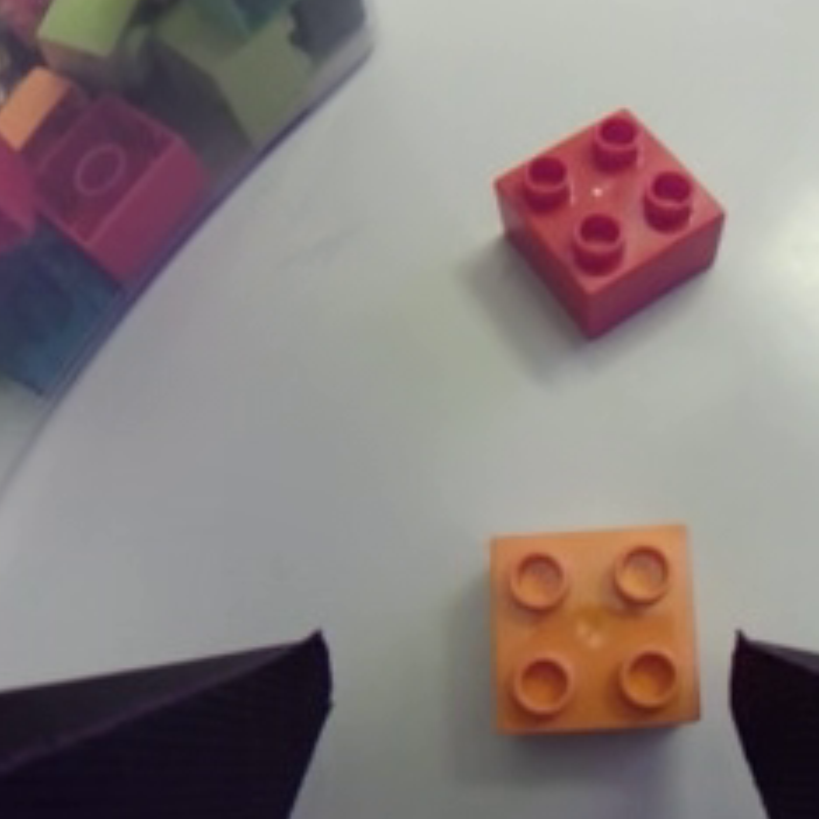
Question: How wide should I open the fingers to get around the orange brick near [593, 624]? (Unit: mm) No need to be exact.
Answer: 31 millimeters.

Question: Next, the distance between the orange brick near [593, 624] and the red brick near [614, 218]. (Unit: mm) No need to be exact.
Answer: 69 millimeters.

